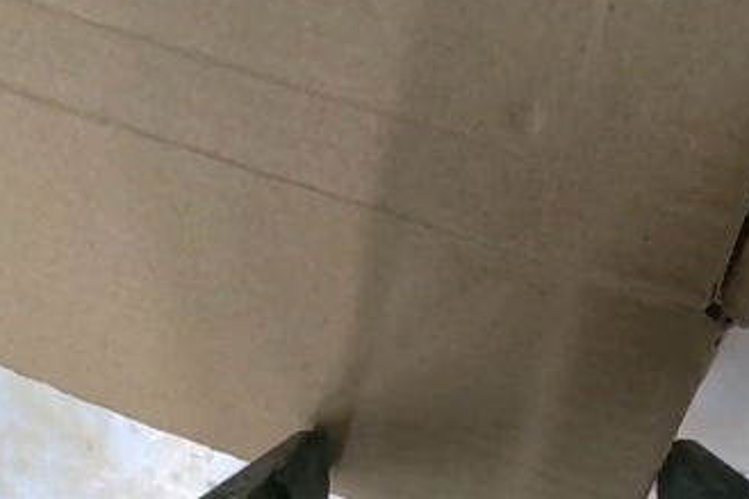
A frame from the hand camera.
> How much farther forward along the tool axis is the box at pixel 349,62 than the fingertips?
2.2 cm
